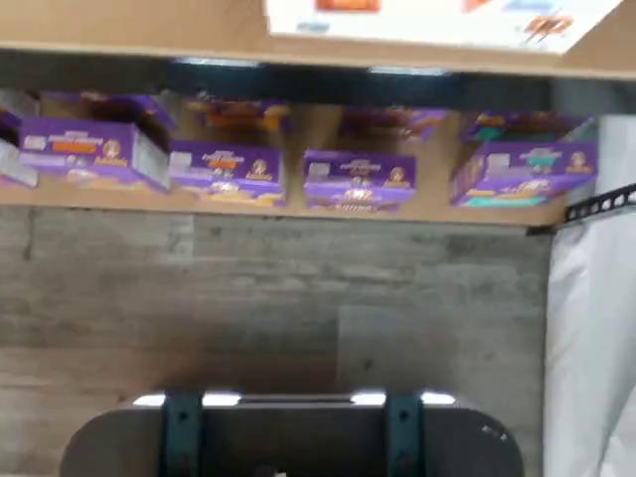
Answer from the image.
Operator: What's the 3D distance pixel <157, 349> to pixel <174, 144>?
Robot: around 40.9 cm
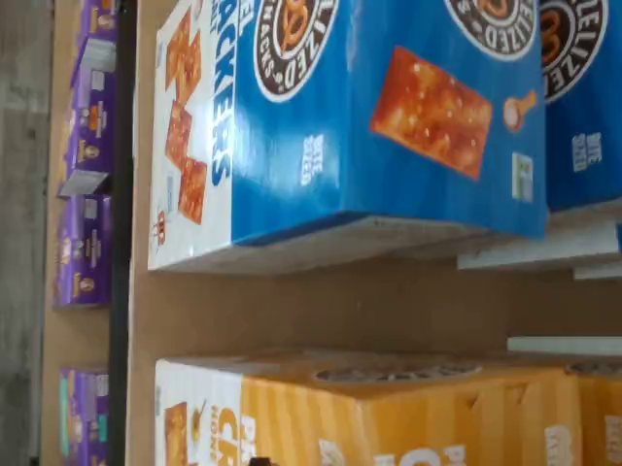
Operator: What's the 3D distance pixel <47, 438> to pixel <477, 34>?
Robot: around 92.2 cm
